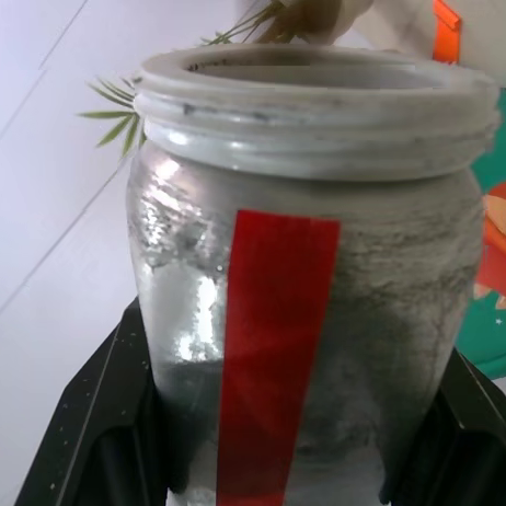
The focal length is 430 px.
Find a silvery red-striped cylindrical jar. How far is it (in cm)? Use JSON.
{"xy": [285, 163], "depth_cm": 5.2}
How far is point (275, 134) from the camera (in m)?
0.051
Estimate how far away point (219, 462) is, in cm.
6.2
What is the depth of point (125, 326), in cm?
7.2
